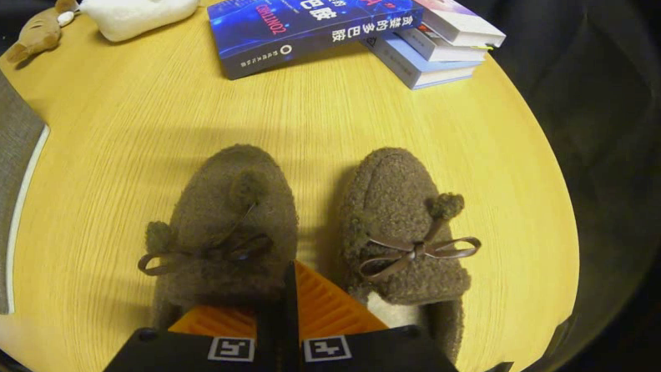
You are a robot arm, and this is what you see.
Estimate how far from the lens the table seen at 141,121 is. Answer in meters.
0.225 metres
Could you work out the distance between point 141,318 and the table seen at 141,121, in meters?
0.218 metres
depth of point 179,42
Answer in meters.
0.291 metres
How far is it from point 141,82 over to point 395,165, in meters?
0.301 metres
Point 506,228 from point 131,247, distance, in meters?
0.356 metres
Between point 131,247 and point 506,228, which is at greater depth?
Point 506,228
